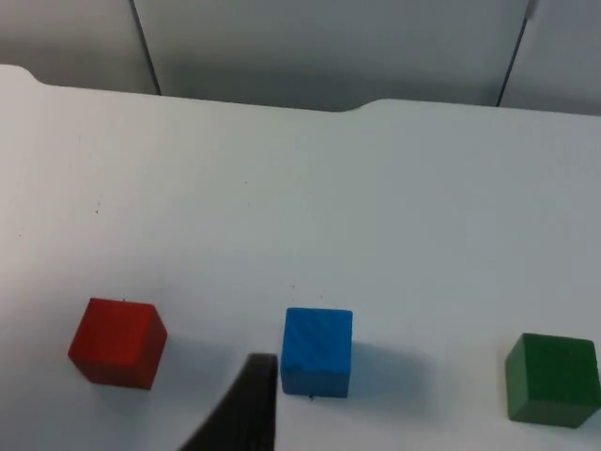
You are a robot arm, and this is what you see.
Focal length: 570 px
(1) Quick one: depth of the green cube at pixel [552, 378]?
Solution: 393 mm
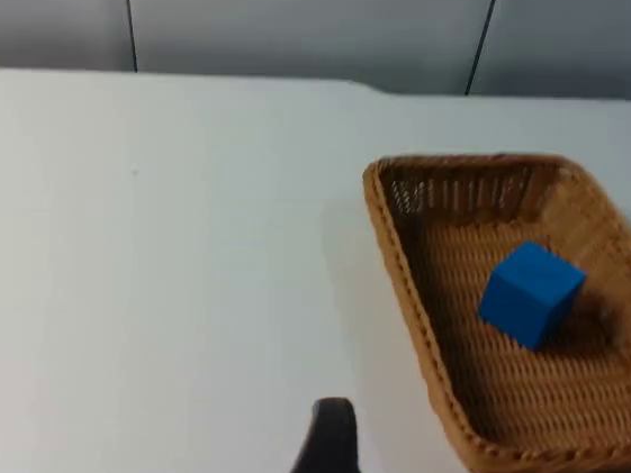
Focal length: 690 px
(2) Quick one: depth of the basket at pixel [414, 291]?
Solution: 478 mm
